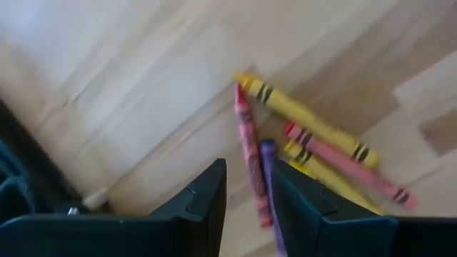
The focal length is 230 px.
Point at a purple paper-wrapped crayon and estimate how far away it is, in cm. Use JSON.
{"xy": [267, 143], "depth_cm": 13.7}
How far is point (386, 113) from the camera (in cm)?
12.0
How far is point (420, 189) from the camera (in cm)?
12.7
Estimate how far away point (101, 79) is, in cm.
15.5
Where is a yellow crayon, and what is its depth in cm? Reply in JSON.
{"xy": [272, 97], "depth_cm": 12.9}
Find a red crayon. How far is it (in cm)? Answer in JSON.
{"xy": [246, 126], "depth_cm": 13.5}
